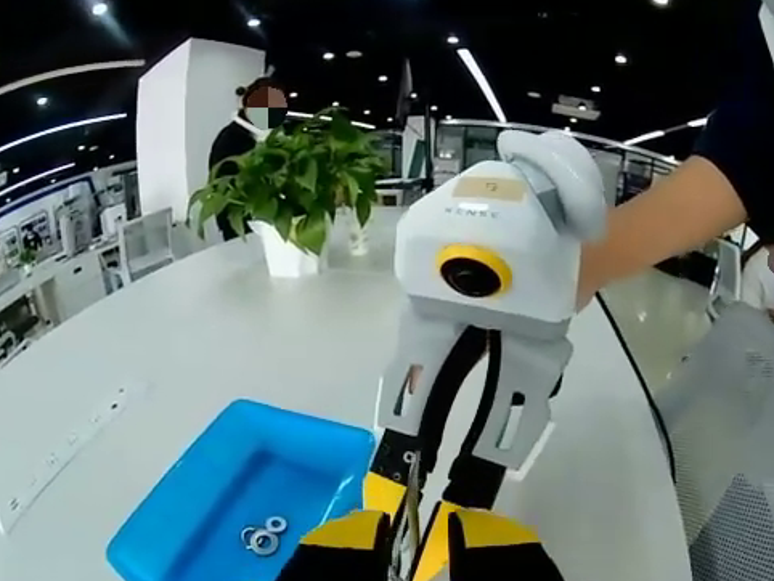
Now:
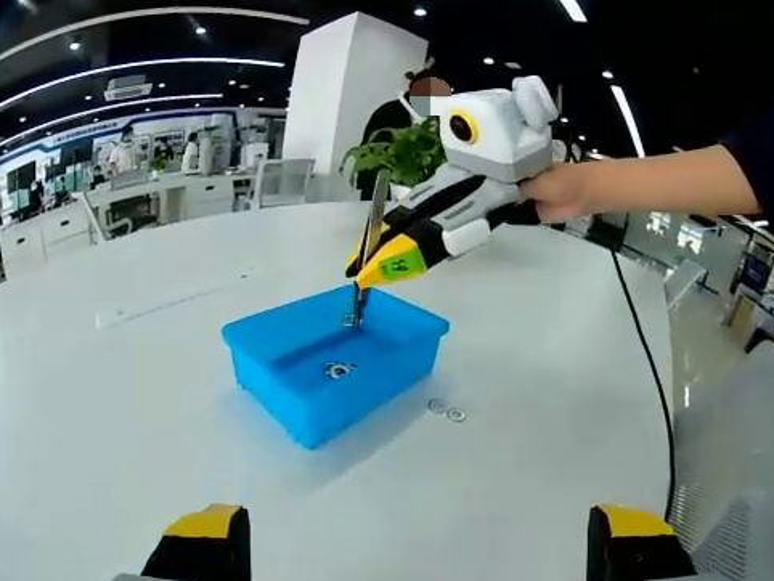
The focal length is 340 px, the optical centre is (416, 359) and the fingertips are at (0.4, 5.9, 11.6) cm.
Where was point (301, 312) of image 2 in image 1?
[192, 466]
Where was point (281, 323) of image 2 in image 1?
[172, 498]
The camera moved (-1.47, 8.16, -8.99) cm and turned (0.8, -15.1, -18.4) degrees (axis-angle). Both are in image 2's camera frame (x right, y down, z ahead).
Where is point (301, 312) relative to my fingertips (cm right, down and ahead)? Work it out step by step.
In image 1: (192, 466)
Lens distortion: too large to triangulate
Estimated depth ≈ 30.4 cm
Right of the camera ≈ -10.8 cm
Down from the camera ≈ -4.5 cm
Offset = (right, down, depth) - fingertips = (-10.8, -4.5, 30.4) - (0.4, 5.9, 11.6) = (-11.2, -10.4, 18.8) cm
Would the fingertips close on that exact spot? no
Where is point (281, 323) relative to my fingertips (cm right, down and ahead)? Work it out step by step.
In image 1: (172, 498)
Lens distortion: too large to triangulate
Estimated depth ≈ 29.0 cm
Right of the camera ≈ -12.2 cm
Down from the camera ≈ -3.3 cm
Offset = (right, down, depth) - fingertips = (-12.2, -3.3, 29.0) - (0.4, 5.9, 11.6) = (-12.6, -9.2, 17.4) cm
Would the fingertips close on that exact spot? no
